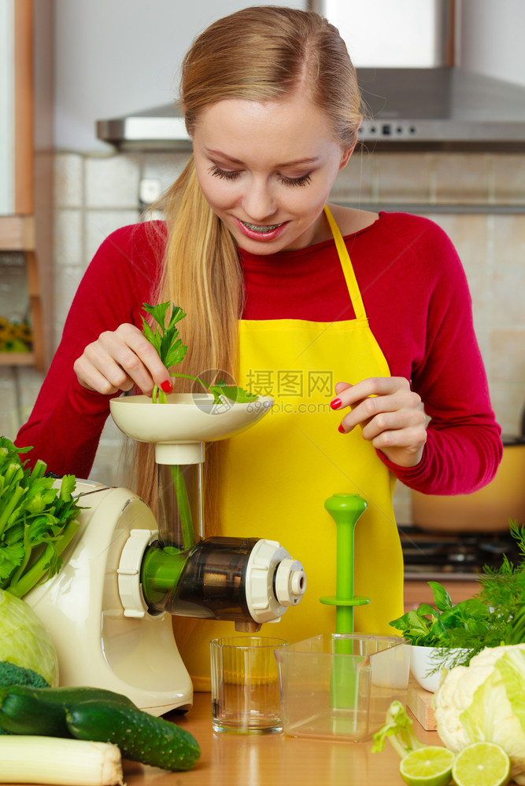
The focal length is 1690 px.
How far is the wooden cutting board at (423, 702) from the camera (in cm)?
179.8
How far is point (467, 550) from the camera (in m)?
3.752
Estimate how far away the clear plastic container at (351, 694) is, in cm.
172.2
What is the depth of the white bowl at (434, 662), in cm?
180.3
